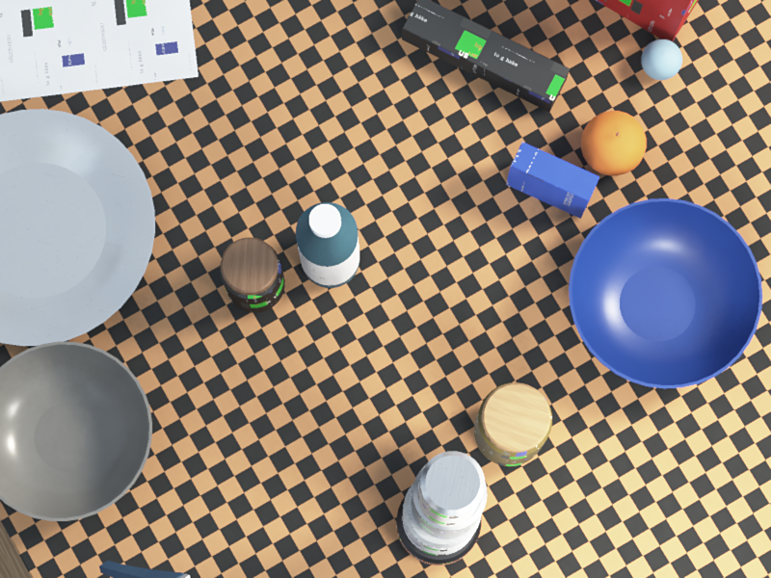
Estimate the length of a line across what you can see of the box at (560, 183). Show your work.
Real size: about 8.5 cm
Edges: (513, 162), (590, 197)
Size in pixels = sqrt((590 - 513)^2 + (197 - 162)^2) = 85 px
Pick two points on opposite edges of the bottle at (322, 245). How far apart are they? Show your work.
Real size: about 5.9 cm
Edges: (297, 247), (358, 243)
Size in pixels = sqrt((358 - 297)^2 + (247 - 243)^2) = 61 px
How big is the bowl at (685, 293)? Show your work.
Real size: about 19.4 cm
Edges: (569, 293), (761, 293)
Size in pixels = 761 - 569 = 192 px
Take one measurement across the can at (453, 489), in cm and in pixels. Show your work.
Real size: about 5.2 cm
Edges: (421, 474), (478, 502)
Size in pixels = sqrt((478 - 421)^2 + (502 - 474)^2) = 64 px
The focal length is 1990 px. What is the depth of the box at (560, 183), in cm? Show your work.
Distance = focal length * real size / size in pixels = 1990 * 8.5 / 85 = 199.0 cm
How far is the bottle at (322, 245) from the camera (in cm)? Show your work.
Distance = focal length * real size / size in pixels = 1990 * 5.9 / 61 = 192.5 cm
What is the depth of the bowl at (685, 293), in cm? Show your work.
Distance = focal length * real size / size in pixels = 1990 * 19.4 / 192 = 201.1 cm
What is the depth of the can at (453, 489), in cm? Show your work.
Distance = focal length * real size / size in pixels = 1990 * 5.2 / 64 = 161.7 cm
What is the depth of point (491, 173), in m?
2.094
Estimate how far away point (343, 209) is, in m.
1.946
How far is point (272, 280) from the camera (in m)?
1.969
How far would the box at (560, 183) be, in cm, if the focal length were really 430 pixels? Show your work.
Distance = focal length * real size / size in pixels = 430 * 8.5 / 85 = 43.0 cm
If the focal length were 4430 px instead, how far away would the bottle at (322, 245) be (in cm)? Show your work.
Distance = focal length * real size / size in pixels = 4430 * 5.9 / 61 = 428.5 cm
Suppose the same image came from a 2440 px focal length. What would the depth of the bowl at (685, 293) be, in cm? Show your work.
Distance = focal length * real size / size in pixels = 2440 * 19.4 / 192 = 246.5 cm
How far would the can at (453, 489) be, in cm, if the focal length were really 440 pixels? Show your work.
Distance = focal length * real size / size in pixels = 440 * 5.2 / 64 = 35.8 cm
